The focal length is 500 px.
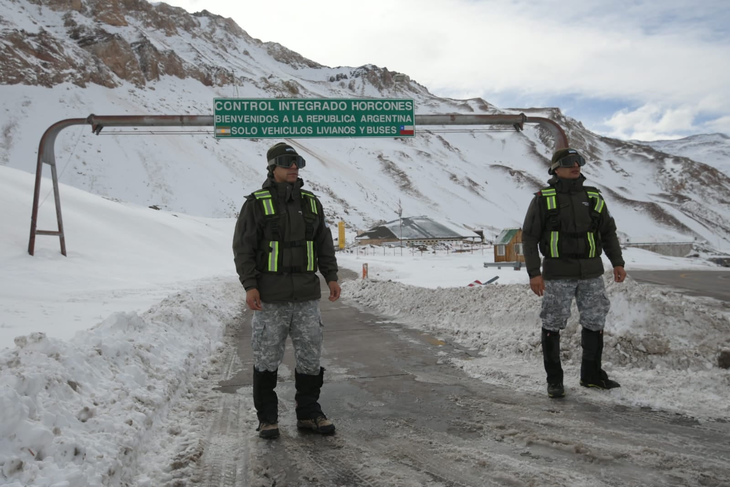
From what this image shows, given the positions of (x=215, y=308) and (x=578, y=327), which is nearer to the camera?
(x=578, y=327)

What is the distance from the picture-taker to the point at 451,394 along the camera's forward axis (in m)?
4.51

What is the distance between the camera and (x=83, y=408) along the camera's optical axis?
3141 mm

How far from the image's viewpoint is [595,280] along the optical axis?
4363 millimetres

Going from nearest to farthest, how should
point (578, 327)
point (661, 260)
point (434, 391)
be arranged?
1. point (434, 391)
2. point (578, 327)
3. point (661, 260)

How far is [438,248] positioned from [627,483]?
1999 inches

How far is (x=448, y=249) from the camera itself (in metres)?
50.0

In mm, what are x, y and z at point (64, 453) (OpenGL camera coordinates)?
(-1592, -1110, -2641)

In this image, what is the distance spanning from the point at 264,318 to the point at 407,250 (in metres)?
47.6

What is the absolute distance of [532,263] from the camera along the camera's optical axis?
439 cm

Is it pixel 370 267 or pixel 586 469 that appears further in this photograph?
pixel 370 267

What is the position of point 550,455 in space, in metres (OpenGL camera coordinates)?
(1.16, -1.32, -3.11)

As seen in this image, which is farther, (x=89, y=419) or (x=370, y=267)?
(x=370, y=267)

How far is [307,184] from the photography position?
71.0m

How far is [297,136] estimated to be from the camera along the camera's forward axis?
13.6 metres

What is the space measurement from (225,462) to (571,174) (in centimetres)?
362

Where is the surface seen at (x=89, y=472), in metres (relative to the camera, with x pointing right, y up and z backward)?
(-1.43, -1.19, -2.59)

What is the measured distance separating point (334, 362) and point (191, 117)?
9062mm

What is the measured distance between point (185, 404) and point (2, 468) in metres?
1.92

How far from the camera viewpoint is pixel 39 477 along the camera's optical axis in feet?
7.83

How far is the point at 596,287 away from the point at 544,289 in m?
0.43

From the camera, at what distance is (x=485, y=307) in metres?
7.91

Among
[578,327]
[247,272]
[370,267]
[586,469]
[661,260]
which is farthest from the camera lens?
[661,260]
